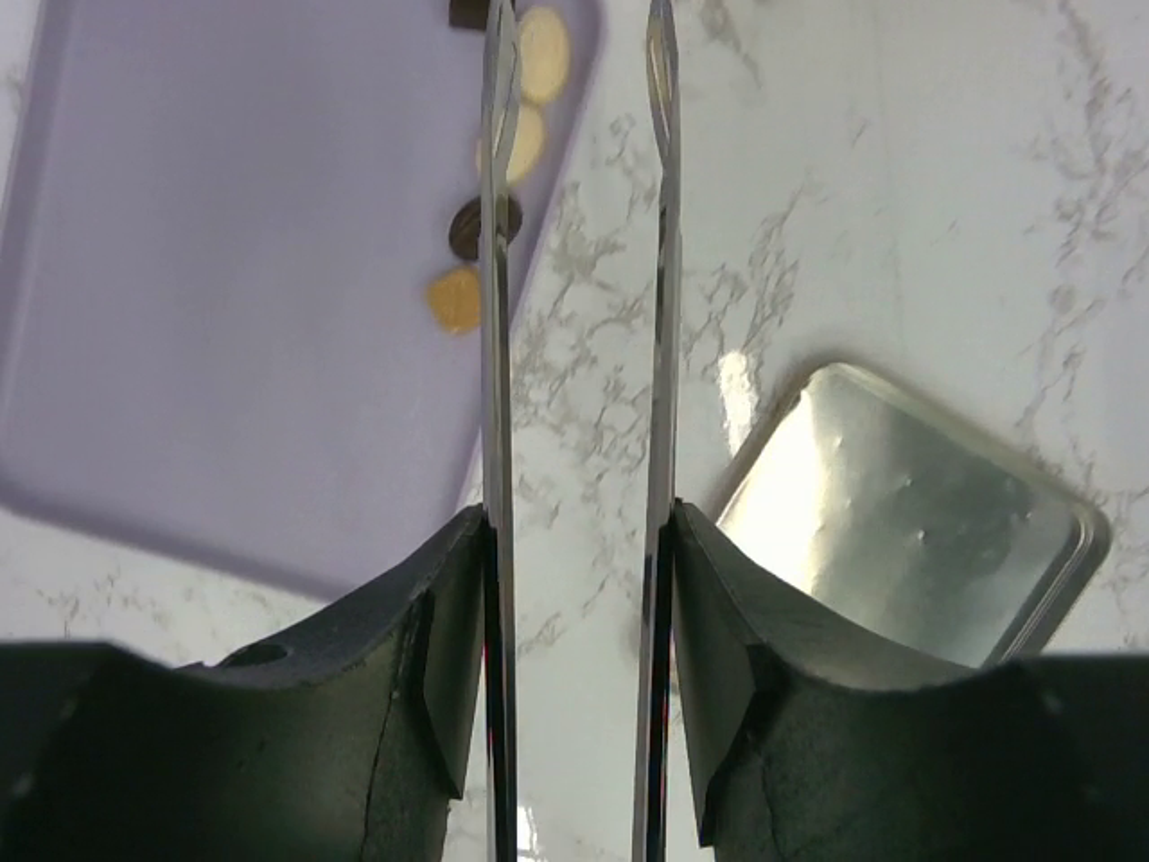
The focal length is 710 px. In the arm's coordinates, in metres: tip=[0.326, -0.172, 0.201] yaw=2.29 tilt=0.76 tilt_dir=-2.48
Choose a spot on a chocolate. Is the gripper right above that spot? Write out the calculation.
Chocolate: pixel (464, 232)
Spot straight below the gripper: (562, 425)
Gap right in the image: about -0.042 m
Gap up in the image: about 0.087 m
Image right, in the arm's axes = (cos(yaw), sin(yaw)) = (cos(2.29), sin(2.29)) = (-0.659, 0.752)
Image up, in the arm's axes = (-sin(yaw), cos(yaw)) = (-0.752, -0.659)
Move = gap right * image right + gap up * image up = -0.042 * (-0.659, 0.752) + 0.087 * (-0.752, -0.659) = (-0.038, -0.089) m
Target = tip + move = (0.326, -0.172) + (-0.038, -0.089) = (0.288, -0.261) m
Distance to move = sqrt((-0.038)^2 + (-0.089)^2) = 0.097 m
Lined up (within 0.02 m)? 0.097 >= 0.02, so no
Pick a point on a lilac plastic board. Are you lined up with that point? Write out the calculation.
Lilac plastic board: pixel (237, 394)
Spot straight below the gripper: (562, 425)
Gap right in the image: about -0.150 m
Gap up in the image: about 0.017 m
Image right, in the arm's axes = (cos(yaw), sin(yaw)) = (cos(2.29), sin(2.29)) = (-0.659, 0.752)
Image up, in the arm's axes = (-sin(yaw), cos(yaw)) = (-0.752, -0.659)
Move = gap right * image right + gap up * image up = -0.150 * (-0.659, 0.752) + 0.017 * (-0.752, -0.659) = (0.086, -0.124) m
Target = tip + move = (0.326, -0.172) + (0.086, -0.124) = (0.412, -0.296) m
Distance to move = sqrt(0.086^2 + (-0.124)^2) = 0.151 m
Lined up (within 0.02 m)? 0.151 >= 0.02, so no
